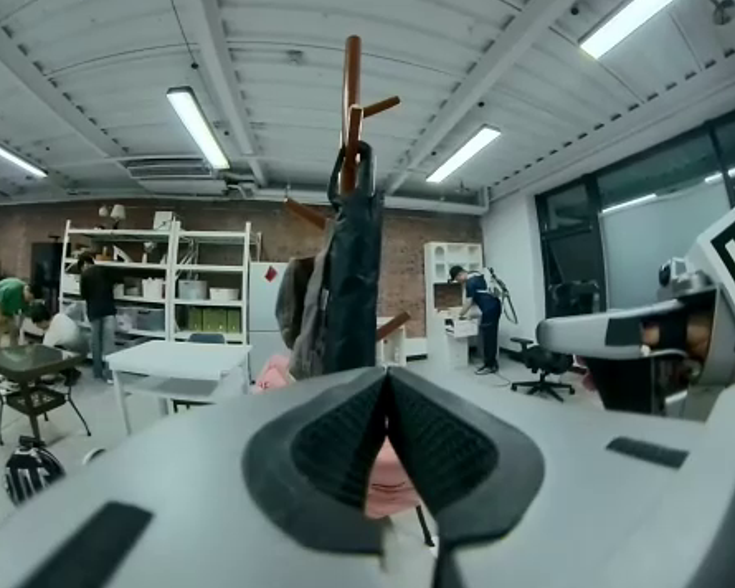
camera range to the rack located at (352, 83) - 33.8 centimetres
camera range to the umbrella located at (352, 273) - 27.9 centimetres
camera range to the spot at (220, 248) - 307.7 centimetres
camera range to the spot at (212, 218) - 308.6 centimetres
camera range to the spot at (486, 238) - 398.1 centimetres
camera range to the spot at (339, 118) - 194.0 centimetres
